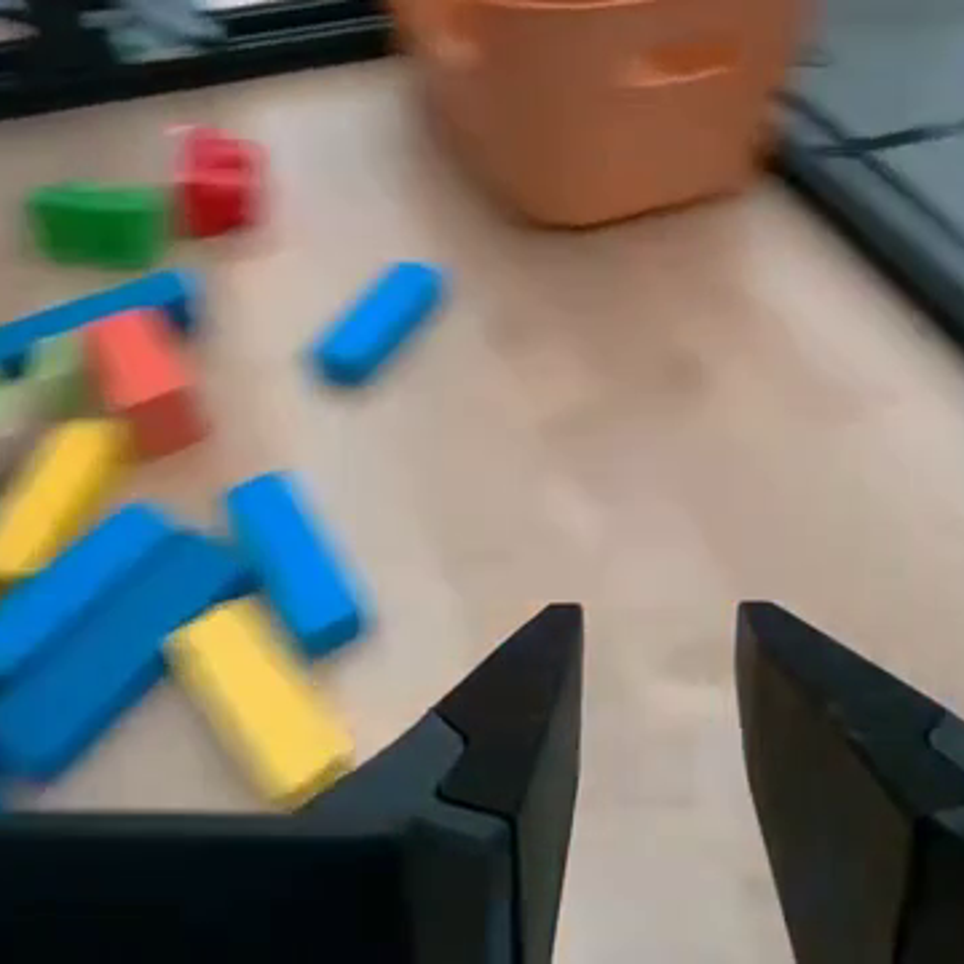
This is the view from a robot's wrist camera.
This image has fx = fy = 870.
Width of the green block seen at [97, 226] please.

3.8 cm.

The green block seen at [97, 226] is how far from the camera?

42.2 cm.

